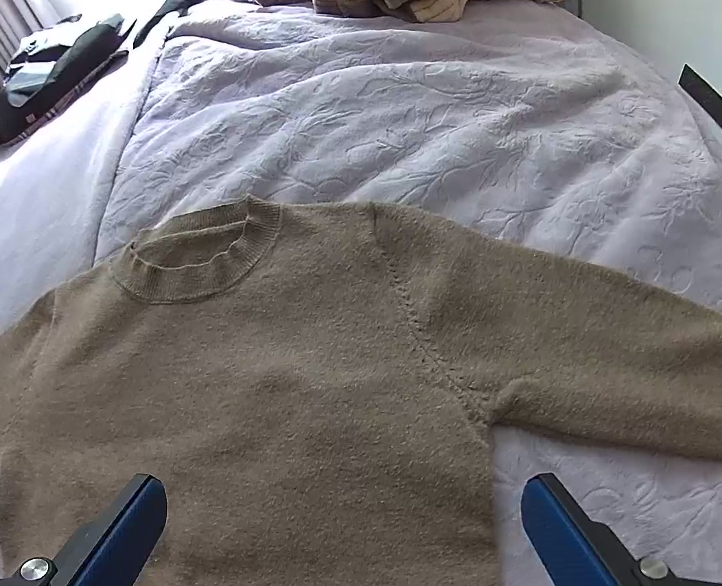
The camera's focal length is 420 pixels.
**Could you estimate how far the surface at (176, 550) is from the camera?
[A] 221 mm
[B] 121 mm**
[A]

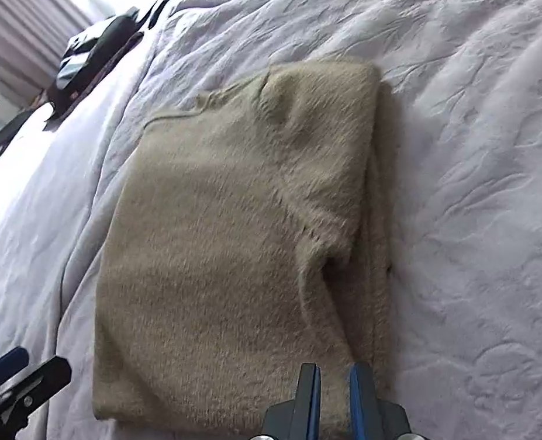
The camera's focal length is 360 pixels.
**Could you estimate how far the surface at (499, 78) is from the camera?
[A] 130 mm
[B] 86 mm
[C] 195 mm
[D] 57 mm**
[C]

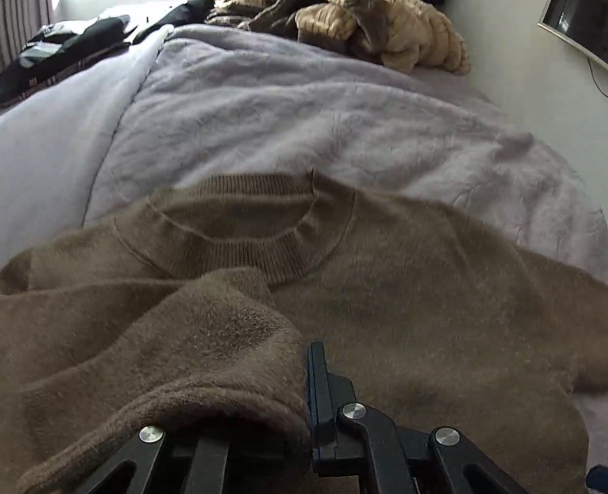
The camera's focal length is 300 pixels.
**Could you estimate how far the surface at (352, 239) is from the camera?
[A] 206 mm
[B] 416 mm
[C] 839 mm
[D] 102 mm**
[A]

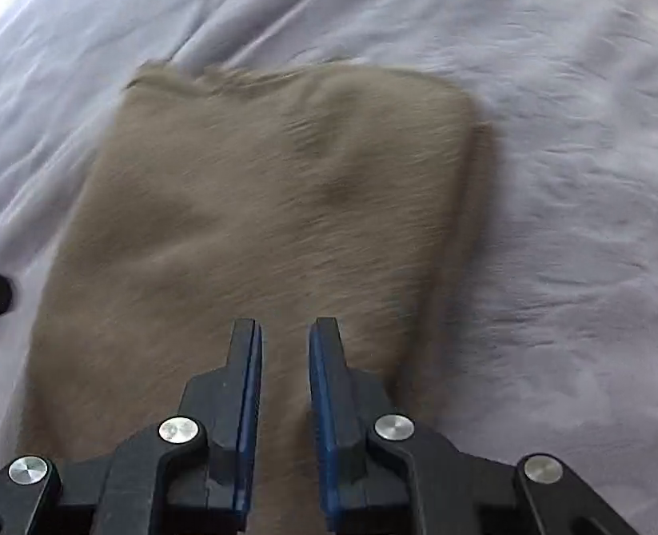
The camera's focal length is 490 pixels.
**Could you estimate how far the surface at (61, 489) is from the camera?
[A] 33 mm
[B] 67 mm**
[B]

